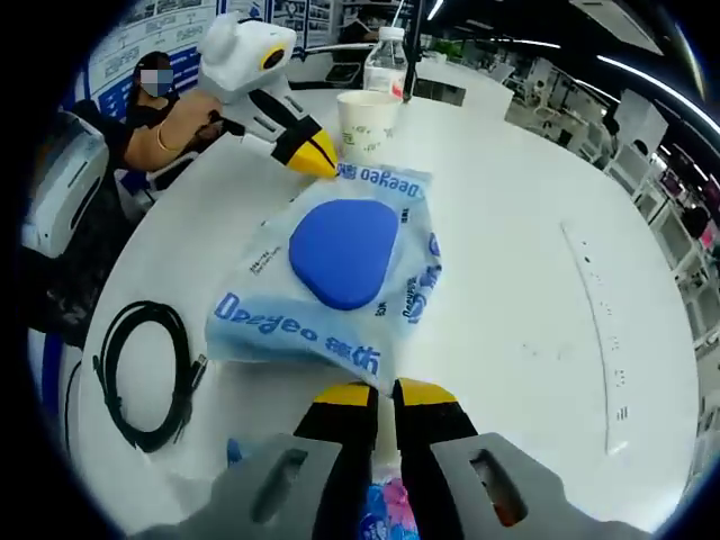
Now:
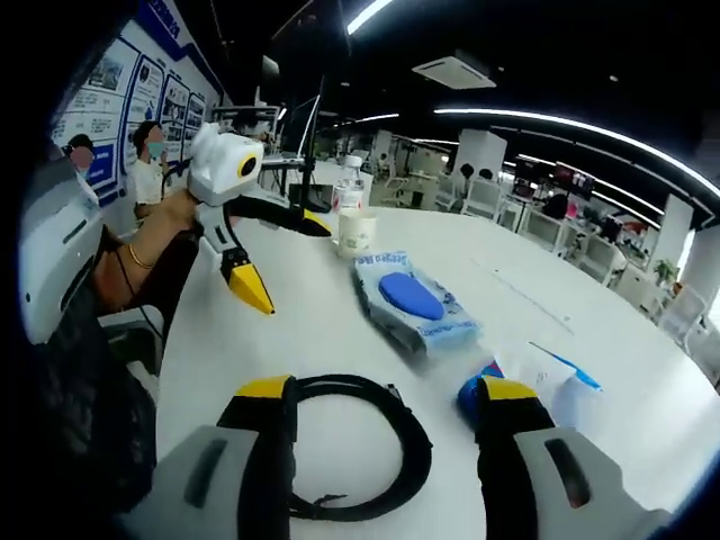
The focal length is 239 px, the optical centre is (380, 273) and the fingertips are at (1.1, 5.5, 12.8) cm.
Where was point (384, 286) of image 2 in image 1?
[313, 214]
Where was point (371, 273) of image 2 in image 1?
[321, 191]
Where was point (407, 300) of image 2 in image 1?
[315, 251]
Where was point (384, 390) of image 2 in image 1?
[187, 353]
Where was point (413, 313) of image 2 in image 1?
[299, 274]
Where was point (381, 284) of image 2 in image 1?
[316, 209]
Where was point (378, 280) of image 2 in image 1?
[318, 203]
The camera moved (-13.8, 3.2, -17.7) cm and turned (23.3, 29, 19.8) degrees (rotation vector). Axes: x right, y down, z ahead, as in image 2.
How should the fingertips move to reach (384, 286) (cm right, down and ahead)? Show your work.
In image 1: (313, 214)
Lens distortion: small
Without the rotation = (313, 214) rotated by (-23.3, -29, -19.8) degrees = (139, 373)
Shift in x = 139 - 384 = -245 px
Pixels from centre = 139 - 380 = -241 px
Depth = (focal length * move right - pixels from centre * move ahead) / shift = (239 * (-13.8) - (-241) * (-17.7)) / (-245) = (-3298.2 - 4265.7) / (-245) = -7563.9 / (-245) = 30.9 cm
Right of the camera = (x - centre x) * depth / focal length = (384 - 380) * 30.9 / 239 = 0.5 cm
Down from the camera = (y - centre y) * depth / focal length = (286 - 273) * 30.9 / 239 = 1.7 cm
From the fingertips = (right, down, depth) - fingertips = (0.5, 1.7, 30.9) - (1.1, 5.5, 12.8) = (-0.6, -3.8, 18.1) cm
Between the fingers? no
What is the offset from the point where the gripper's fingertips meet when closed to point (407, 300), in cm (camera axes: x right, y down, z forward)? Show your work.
In image 1: (315, 251)
Lens distortion: small
Without the rotation = (315, 251) rotated by (-23.3, -29, -19.8) degrees = (150, 425)
Shift in x = 150 - 407 = -257 px
Pixels from centre = 150 - 380 = -230 px
Depth = (focal length * move right - pixels from centre * move ahead) / shift = (239 * (-13.8) - (-230) * (-17.7)) / (-257) = (-3298.2 - 4071) / (-257) = -7369.2 / (-257) = 28.7 cm
Right of the camera = (x - centre x) * depth / focal length = (407 - 380) * 28.7 / 239 = 3.2 cm
Down from the camera = (y - centre y) * depth / focal length = (300 - 273) * 28.7 / 239 = 3.2 cm
From the fingertips = (right, down, depth) - fingertips = (3.2, 3.2, 28.7) - (1.1, 5.5, 12.8) = (2.1, -2.3, 15.9) cm
Between the fingers? no
